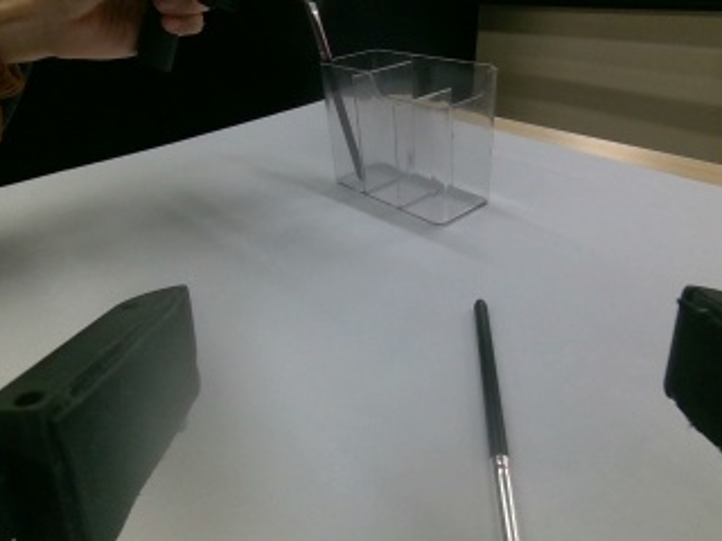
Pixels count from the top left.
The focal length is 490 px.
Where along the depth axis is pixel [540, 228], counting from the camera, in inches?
13.2 inches

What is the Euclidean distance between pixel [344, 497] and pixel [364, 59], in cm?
33.3 centimetres

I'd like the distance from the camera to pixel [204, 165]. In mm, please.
497 millimetres

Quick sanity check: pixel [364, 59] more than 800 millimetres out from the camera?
nope

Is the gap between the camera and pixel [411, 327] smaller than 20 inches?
yep

